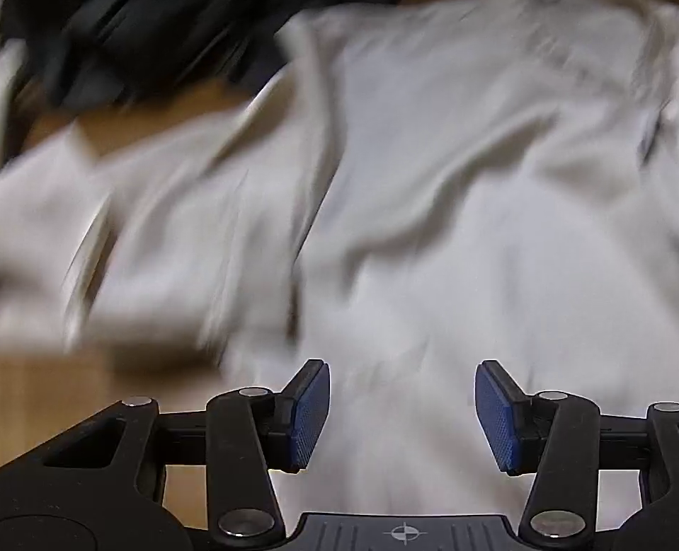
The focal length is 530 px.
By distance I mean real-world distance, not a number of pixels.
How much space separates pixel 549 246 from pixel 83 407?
0.244 meters

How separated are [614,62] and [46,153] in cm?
37.3

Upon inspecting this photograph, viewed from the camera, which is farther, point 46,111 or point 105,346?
point 46,111

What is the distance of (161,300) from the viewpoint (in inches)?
9.43

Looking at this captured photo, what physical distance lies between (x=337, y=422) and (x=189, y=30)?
0.255m

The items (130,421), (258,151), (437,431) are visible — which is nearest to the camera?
(130,421)

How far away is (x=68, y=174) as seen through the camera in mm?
271

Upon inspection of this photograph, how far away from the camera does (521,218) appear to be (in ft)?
0.840

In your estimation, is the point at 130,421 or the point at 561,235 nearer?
the point at 130,421

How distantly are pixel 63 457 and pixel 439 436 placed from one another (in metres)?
0.161

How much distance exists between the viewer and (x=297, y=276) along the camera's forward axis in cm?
24.6

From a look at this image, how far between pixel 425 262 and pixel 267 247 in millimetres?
75

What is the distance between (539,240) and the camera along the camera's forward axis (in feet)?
0.818

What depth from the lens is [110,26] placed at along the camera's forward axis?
297 mm

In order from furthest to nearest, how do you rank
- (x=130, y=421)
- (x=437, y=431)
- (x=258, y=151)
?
1. (x=258, y=151)
2. (x=437, y=431)
3. (x=130, y=421)

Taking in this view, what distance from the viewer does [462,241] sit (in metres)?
0.252

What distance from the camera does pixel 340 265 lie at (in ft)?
0.811

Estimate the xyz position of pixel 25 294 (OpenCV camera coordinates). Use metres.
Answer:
(-0.169, 0.014, 0.249)

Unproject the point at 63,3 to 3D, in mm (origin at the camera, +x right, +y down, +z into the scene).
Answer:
(-198, -178, 295)

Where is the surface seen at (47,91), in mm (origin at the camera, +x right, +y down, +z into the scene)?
(-204, -118, 307)

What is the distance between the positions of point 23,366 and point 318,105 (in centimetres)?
21.6

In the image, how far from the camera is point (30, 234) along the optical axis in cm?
25.3

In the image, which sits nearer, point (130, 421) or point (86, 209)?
point (130, 421)
